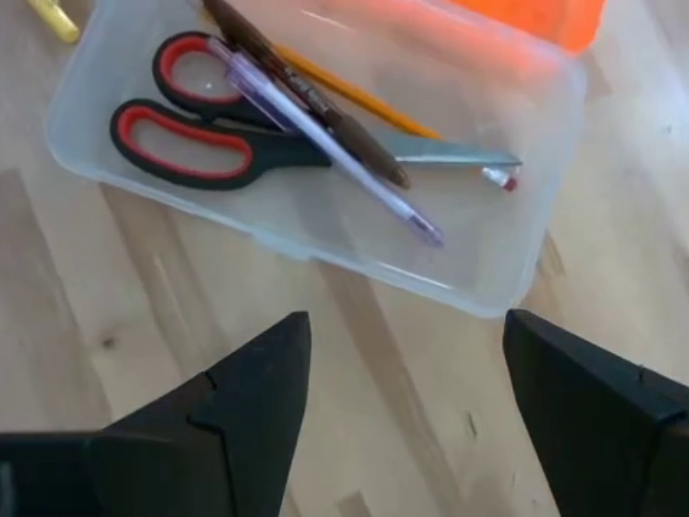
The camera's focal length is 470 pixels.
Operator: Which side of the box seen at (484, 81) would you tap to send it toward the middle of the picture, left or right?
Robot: right
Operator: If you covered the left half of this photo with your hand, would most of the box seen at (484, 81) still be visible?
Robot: yes
